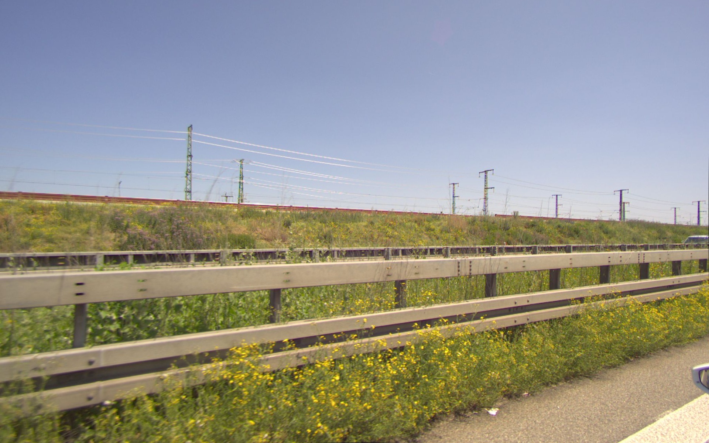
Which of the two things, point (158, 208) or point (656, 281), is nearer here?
point (656, 281)

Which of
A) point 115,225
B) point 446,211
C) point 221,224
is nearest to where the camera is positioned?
point 115,225

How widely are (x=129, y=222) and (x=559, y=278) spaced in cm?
2471

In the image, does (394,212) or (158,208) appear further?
(394,212)

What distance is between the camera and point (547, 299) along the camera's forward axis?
434 cm

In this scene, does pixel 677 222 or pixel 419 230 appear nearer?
pixel 419 230

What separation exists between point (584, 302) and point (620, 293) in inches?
34.4

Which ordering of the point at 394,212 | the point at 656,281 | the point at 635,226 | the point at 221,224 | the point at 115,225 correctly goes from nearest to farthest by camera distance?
the point at 656,281 → the point at 115,225 → the point at 221,224 → the point at 394,212 → the point at 635,226

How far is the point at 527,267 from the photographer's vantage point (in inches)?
176

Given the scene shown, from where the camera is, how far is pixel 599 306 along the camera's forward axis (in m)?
4.26

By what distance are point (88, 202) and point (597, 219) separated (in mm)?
65662

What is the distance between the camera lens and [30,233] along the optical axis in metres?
19.6

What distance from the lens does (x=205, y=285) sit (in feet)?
8.51

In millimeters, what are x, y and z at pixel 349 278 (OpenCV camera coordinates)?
(-65, 453, 3166)

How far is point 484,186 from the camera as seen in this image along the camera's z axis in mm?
67222

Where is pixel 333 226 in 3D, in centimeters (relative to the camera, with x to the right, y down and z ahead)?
(-202, 23, 3079)

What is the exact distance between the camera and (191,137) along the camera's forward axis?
4362 cm

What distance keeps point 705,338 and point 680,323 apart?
364 millimetres

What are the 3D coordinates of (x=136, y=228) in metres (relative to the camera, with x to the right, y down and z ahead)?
(-13.29, 0.23, 21.87)

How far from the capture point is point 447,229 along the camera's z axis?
37.7 meters

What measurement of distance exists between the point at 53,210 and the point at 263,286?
2891cm

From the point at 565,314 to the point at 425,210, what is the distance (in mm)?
38388

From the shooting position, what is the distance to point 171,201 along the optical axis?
99.9ft
